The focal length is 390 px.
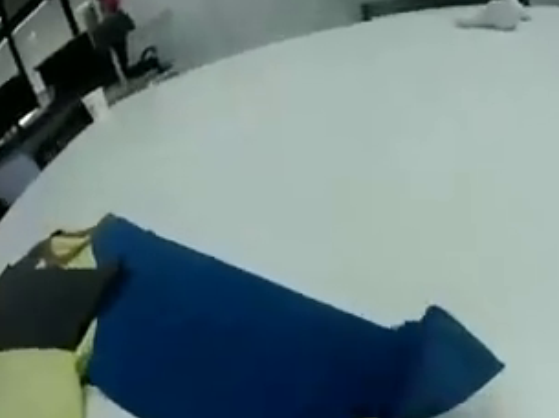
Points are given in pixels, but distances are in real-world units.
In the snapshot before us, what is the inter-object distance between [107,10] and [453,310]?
2.82 m

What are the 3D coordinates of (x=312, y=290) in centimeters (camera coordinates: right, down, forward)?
(2.1, 5.3, 24.7)

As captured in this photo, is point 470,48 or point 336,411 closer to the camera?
point 336,411

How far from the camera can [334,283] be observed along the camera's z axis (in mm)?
245

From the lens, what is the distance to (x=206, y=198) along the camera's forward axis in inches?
15.59

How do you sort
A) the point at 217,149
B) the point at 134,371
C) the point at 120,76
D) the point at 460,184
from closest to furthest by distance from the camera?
1. the point at 134,371
2. the point at 460,184
3. the point at 217,149
4. the point at 120,76

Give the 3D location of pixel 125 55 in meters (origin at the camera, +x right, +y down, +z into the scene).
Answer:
(-1.142, -1.069, 2.454)

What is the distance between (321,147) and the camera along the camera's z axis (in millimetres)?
397

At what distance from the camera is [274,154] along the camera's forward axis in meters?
0.42

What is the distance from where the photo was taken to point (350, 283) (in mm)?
240

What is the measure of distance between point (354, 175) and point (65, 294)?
1.029 feet

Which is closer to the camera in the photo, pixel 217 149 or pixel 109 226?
pixel 109 226

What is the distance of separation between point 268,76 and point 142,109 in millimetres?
378

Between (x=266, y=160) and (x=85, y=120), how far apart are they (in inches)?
93.14

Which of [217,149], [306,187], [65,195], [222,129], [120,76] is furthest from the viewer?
[120,76]

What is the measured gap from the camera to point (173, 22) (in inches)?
82.63

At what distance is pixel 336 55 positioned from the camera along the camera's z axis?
0.68m

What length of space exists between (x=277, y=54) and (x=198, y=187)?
1.758 ft

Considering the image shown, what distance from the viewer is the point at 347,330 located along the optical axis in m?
0.21

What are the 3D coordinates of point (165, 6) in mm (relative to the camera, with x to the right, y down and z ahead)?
(-829, -1325, 2263)

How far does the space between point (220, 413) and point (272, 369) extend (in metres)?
0.04

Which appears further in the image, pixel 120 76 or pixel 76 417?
pixel 120 76

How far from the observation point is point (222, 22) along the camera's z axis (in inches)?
93.48
